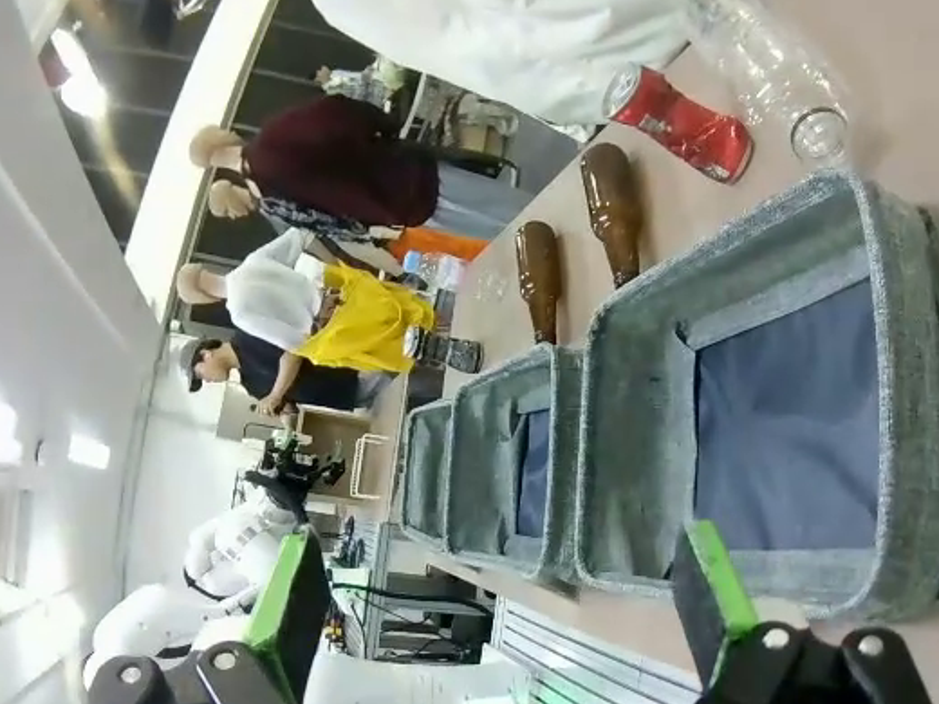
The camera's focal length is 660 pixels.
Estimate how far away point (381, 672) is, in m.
1.004
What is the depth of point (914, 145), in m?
0.327
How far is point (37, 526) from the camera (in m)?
3.059
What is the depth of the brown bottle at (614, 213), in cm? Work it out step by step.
Real size ≈ 5.4 cm
Edges: (589, 218), (641, 209)
Apparent size = sqrt((641 - 589)^2 + (218 - 209)^2) = 53 px
Depth = focal length * real size / apparent size = 660 * 5.4 / 53 = 67.2 cm
